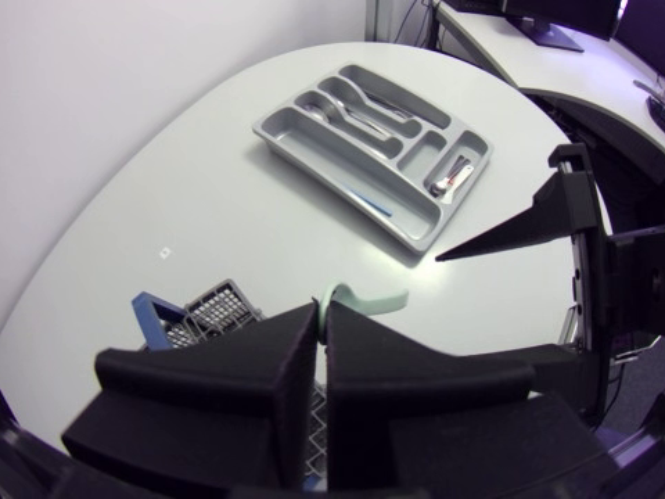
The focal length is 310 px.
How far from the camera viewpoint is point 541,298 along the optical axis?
1.384 feet

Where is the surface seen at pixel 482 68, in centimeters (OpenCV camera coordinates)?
(50.1, -58.6, 82.4)

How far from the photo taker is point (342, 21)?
0.915 m

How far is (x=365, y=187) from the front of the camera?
0.515 m

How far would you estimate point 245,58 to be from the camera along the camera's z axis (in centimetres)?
70.2

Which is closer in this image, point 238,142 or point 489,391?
point 489,391

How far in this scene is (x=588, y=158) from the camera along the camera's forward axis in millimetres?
126

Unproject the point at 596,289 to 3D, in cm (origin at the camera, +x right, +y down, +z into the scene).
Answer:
(13.8, 2.4, 12.1)

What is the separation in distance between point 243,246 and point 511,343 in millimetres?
437

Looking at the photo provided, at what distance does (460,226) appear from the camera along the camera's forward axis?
481 mm

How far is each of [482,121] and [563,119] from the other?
1.816m

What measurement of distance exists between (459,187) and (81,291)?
0.713 m

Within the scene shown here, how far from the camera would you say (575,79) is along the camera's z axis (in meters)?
0.708

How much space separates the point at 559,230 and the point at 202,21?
0.752 meters

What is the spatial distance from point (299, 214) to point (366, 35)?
2.040 feet

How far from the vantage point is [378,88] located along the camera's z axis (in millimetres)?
597

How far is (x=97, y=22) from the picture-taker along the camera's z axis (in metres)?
0.328

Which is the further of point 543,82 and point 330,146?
point 543,82

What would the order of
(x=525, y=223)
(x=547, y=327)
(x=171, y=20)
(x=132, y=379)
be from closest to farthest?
(x=132, y=379) < (x=525, y=223) < (x=547, y=327) < (x=171, y=20)

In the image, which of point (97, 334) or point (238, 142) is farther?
point (238, 142)

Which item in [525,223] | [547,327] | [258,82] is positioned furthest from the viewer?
[258,82]

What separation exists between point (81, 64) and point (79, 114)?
0.101 m

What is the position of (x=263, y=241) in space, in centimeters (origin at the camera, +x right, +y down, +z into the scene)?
(-10.6, -1.1, 47.9)
